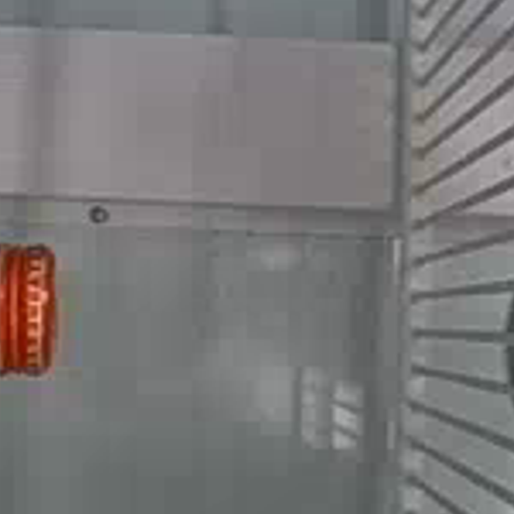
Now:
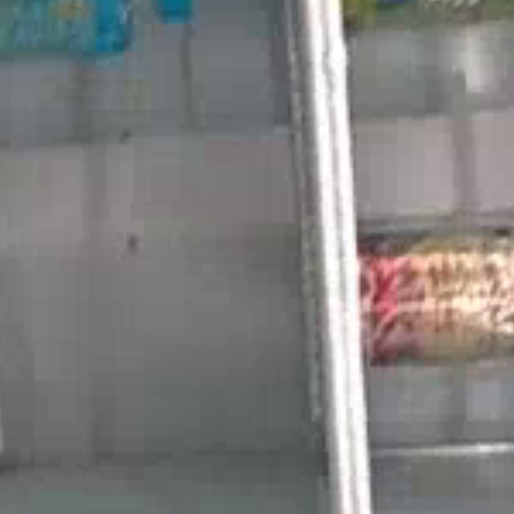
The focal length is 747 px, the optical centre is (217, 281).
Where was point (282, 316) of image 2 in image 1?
[342, 372]
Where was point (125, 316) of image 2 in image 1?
[64, 343]
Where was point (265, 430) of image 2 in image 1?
out of view
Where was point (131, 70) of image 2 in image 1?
out of view
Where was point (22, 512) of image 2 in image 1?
out of view
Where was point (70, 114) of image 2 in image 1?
out of view
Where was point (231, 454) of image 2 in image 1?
out of view
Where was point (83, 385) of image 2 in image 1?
out of view
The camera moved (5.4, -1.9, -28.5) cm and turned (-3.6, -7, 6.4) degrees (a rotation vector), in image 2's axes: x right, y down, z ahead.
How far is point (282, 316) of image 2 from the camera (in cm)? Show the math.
Same point in image 1: (342, 372)
Lens distortion: small
With the camera's turn undone = (342, 372) rotated by (3.6, 7, -6.4) degrees = (444, 307)
Shift in x = 444 − 282 = 162 px
Pixels from centre = 444 − 217 = 227 px
Depth = (focal length × move right − pixels from centre × move ahead) / shift = (747 × 5.4 − 227 × (-28.5)) / 162 = (4033.8 − (-6469.5)) / 162 = 10503.3 / 162 = 64.8 cm
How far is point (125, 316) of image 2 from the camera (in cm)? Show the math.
Same point in image 1: (64, 343)
Lens distortion: small
With the camera's turn undone = (64, 343) rotated by (3.6, 7, -6.4) degrees = (163, 307)
Shift in x = 163 − 125 = 38 px
Pixels from centre = 163 − 217 = -54 px
Depth = (focal length × move right − pixels from centre × move ahead) / shift = (747 × 5.4 − (-54) × (-28.5)) / 38 = (4033.8 − 1539) / 38 = 2494.8 / 38 = 65.7 cm
